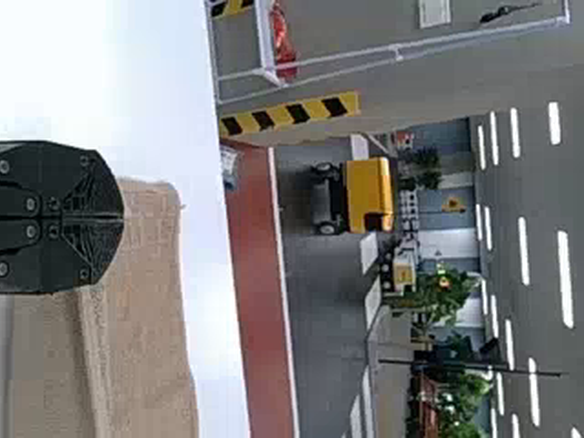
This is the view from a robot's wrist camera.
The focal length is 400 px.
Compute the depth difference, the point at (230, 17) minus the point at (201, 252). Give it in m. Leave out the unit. 1.56
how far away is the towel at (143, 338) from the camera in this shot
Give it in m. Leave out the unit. 0.38
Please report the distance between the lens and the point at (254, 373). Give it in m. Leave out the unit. 2.51
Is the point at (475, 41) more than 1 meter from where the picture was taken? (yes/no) Yes.
